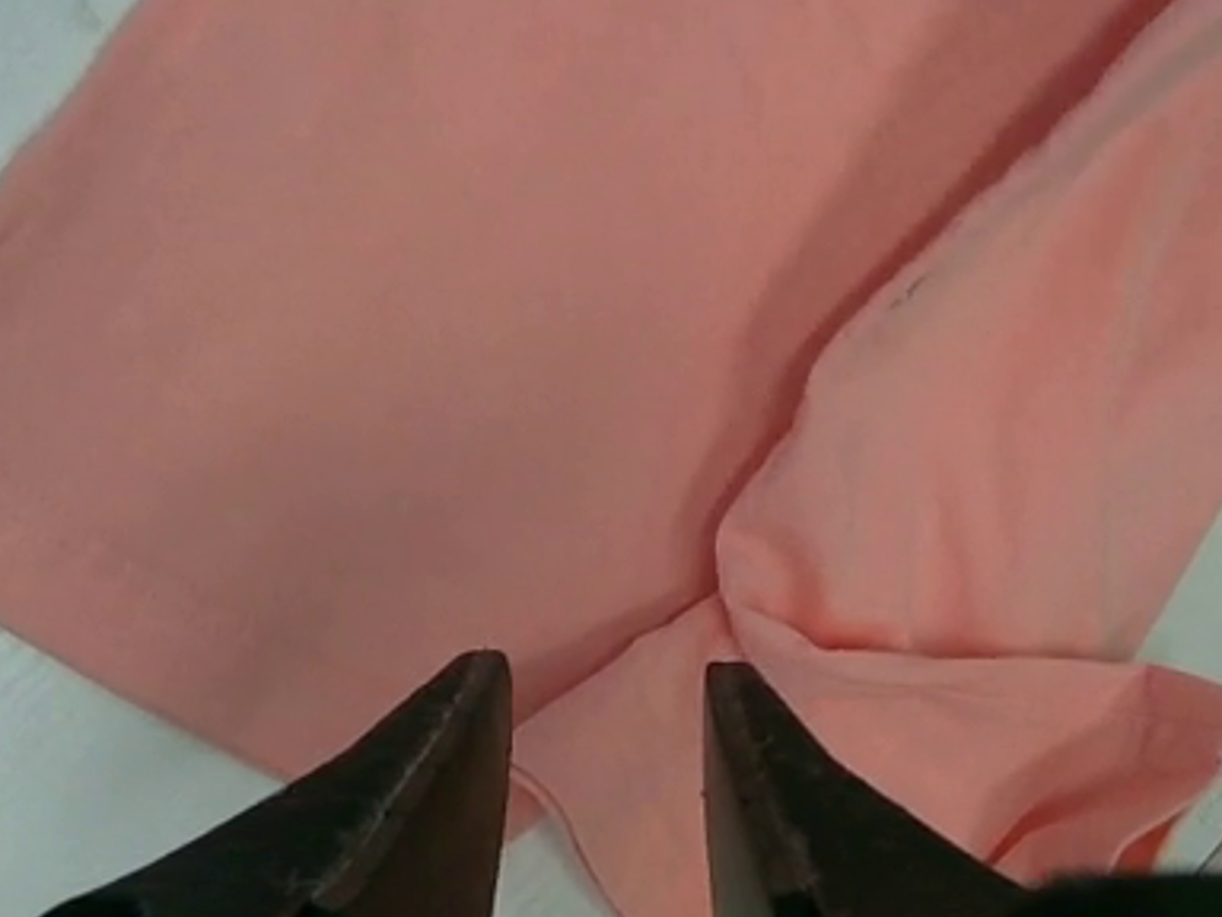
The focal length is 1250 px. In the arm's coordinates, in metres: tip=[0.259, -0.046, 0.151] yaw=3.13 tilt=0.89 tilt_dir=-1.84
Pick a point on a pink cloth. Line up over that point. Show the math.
Pink cloth: at (653, 218)
Spot straight below the gripper: (453, 599)
Gap right in the image: about 0.045 m
Gap up in the image: about 0.086 m
Image right, in the arm's axes = (cos(yaw), sin(yaw)) = (cos(3.13), sin(3.13)) = (-1.000, 0.012)
Image up, in the arm's axes = (-sin(yaw), cos(yaw)) = (-0.012, -1.000)
Move = gap right * image right + gap up * image up = 0.045 * (-1.000, 0.012) + 0.086 * (-0.012, -1.000) = (-0.046, -0.085) m
New position = tip + move = (0.259, -0.046) + (-0.046, -0.085) = (0.213, -0.131) m
Length of the move = sqrt((-0.046)^2 + (-0.085)^2) = 0.097 m
Lined up already (within 0.02 m)? 0.097 >= 0.02, so no
